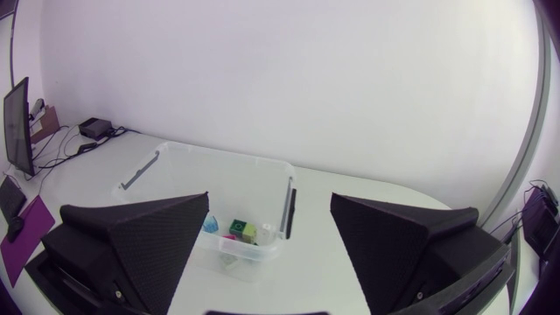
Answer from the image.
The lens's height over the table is 37.9 centimetres.
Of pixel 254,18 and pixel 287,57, pixel 287,57 is lower.
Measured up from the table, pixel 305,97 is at 23.1 centimetres.
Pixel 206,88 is 22.2 centimetres above the table.
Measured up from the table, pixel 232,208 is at 5.0 centimetres.
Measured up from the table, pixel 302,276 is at 0.0 centimetres.
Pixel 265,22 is 43.6 centimetres above the table.
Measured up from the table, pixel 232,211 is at 4.4 centimetres.
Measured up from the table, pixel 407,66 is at 38.8 centimetres.
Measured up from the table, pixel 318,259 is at 0.0 centimetres.
